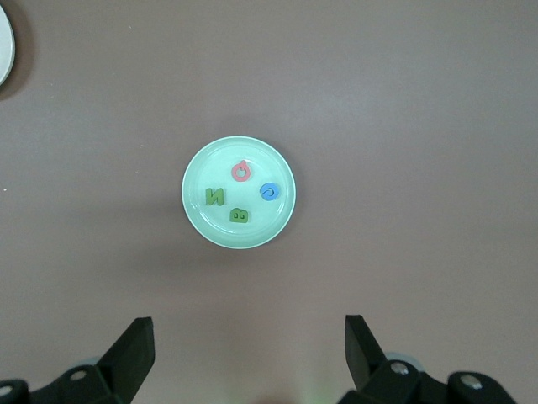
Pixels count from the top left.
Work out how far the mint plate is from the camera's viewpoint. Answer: Somewhere near 58.2 cm.
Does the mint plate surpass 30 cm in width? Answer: no
